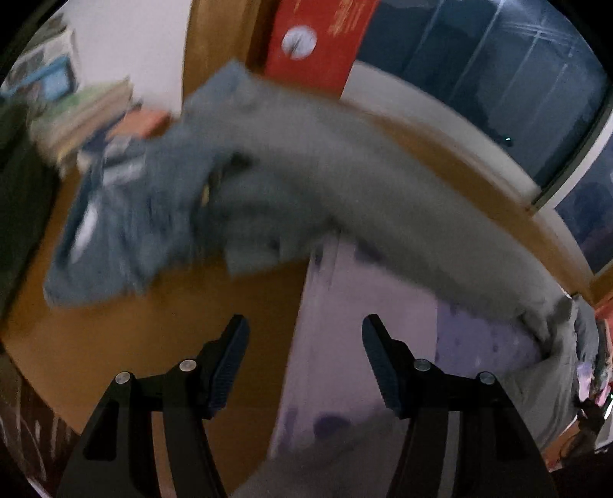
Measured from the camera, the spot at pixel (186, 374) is 7 centimeters away.
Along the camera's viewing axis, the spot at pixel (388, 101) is 32 centimeters out.
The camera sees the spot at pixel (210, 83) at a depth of 22 centimeters.
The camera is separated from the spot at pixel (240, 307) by 19 centimeters.
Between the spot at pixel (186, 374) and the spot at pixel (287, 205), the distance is 16 centimeters.
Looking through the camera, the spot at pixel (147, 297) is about 17 centimeters away.
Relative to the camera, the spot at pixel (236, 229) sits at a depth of 19 centimeters.
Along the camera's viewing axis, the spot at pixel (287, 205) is 20 centimeters out.
